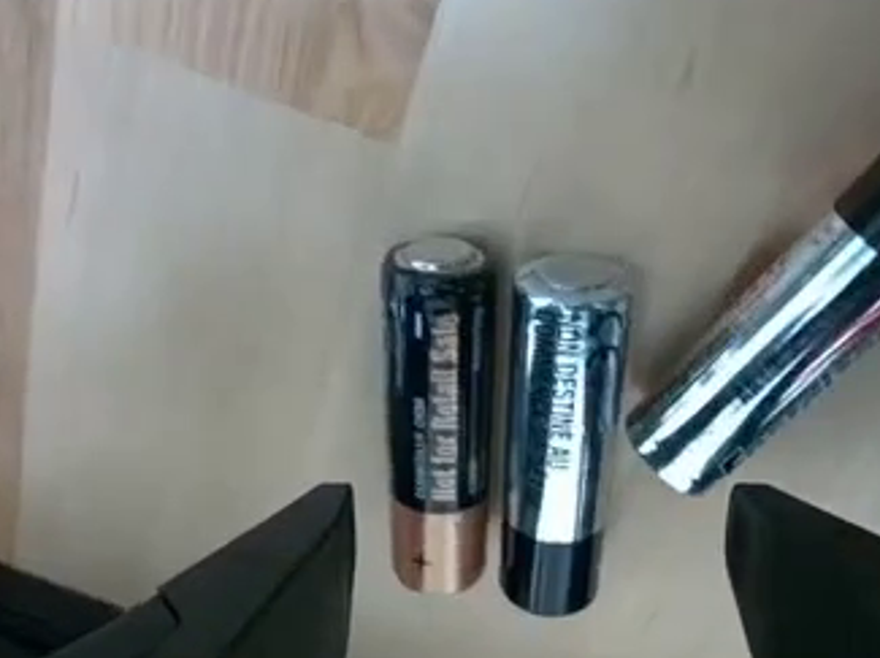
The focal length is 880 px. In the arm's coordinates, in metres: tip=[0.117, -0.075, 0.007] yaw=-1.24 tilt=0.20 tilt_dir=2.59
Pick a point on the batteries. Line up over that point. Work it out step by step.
Batteries: at (564, 434)
Where the gripper would land: (534, 522)
Error right in the picture ≈ 0.003 m
Error up in the picture ≈ 0.014 m
Picture right, in the arm's axes = (cos(yaw), sin(yaw)) = (cos(-1.24), sin(-1.24)) = (0.325, -0.946)
Picture up, in the arm's axes = (-sin(yaw), cos(yaw)) = (0.946, 0.325)
Move = error right · picture right + error up · picture up = 0.003 · (0.325, -0.946) + 0.014 · (0.946, 0.325) = (0.014, 0.002) m
New position = tip + move = (0.117, -0.075) + (0.014, 0.002) = (0.131, -0.073) m
Distance to move = √(0.014² + 0.002²) = 0.014 m
Lined up before the move (within 0.02 m)? 0.014 < 0.02, so yes
